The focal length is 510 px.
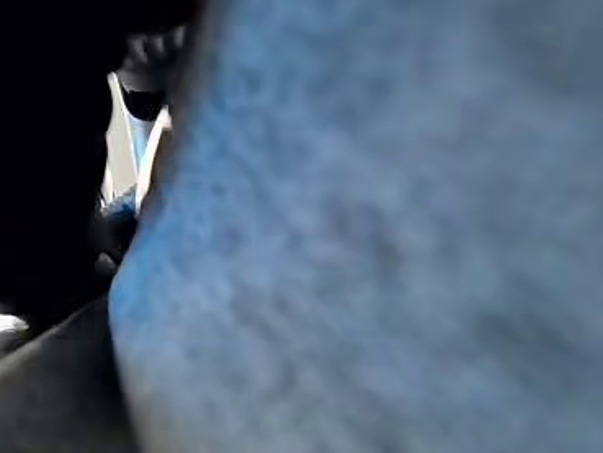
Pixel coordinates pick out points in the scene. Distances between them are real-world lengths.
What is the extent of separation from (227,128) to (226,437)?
0.037m

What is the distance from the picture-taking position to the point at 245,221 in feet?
0.199

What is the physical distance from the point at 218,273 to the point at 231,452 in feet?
0.069

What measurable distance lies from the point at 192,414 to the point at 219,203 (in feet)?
0.088

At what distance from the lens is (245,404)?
0.060 metres

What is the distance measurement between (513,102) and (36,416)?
68 mm

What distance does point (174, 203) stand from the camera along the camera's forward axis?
0.069 meters

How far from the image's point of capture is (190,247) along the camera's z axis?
64mm

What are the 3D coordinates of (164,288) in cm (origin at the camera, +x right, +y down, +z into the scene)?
(-1.9, 0.9, 6.9)

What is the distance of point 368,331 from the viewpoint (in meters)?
0.054

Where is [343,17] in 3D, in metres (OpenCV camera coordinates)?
(0.004, -0.020, 0.052)

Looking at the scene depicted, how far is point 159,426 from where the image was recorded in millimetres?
67

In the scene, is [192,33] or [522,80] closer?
[522,80]

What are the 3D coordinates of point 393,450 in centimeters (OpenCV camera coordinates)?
(0.9, 2.2, 5.3)

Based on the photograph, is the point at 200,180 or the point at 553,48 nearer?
the point at 553,48

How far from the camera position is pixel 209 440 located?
62 millimetres

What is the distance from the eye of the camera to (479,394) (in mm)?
50

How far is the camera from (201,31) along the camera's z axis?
6.4 centimetres
